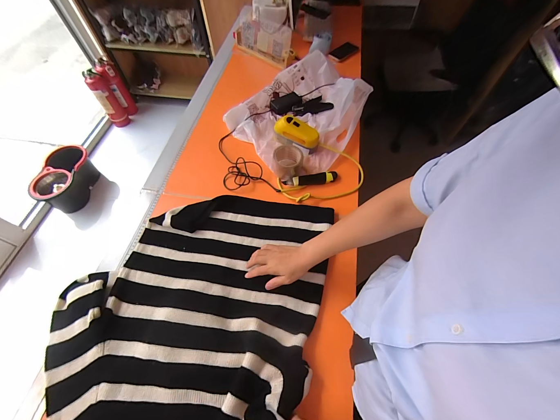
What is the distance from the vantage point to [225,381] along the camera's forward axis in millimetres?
503

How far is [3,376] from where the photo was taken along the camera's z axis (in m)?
1.417

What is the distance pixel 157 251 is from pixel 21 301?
157.0cm

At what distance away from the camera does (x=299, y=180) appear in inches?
30.47

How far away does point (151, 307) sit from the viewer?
1.905ft

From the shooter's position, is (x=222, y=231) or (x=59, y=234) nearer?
(x=222, y=231)

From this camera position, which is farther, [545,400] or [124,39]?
[124,39]

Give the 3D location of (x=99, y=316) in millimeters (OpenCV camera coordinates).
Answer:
(-394, 231, 553)

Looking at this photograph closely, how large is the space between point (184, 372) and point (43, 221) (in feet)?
5.606

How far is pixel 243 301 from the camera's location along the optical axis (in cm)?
60.2

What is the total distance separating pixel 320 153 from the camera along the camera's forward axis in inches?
33.30

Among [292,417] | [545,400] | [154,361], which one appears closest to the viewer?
[545,400]

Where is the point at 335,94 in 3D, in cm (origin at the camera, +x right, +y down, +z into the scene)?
(21.5, -44.7, 98.4)

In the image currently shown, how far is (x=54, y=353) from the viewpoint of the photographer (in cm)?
54.8

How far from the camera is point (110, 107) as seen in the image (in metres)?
1.900

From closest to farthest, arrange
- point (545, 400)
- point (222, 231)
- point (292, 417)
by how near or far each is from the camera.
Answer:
1. point (545, 400)
2. point (292, 417)
3. point (222, 231)

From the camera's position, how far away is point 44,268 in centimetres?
162.2

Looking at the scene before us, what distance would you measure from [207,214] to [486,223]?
2.031ft

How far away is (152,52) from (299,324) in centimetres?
212.5

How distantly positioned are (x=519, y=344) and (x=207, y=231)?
2.064 ft

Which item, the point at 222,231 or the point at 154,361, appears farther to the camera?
the point at 222,231

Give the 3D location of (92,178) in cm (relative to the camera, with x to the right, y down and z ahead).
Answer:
(-129.2, -21.6, 174.9)

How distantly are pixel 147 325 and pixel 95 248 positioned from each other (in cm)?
164.4
